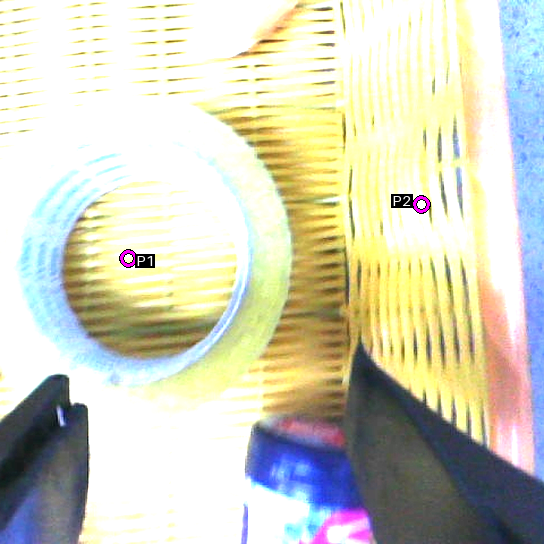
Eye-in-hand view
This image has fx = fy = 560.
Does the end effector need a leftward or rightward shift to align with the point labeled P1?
left
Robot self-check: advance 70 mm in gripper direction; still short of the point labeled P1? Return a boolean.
true
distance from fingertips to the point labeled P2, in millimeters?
117 mm
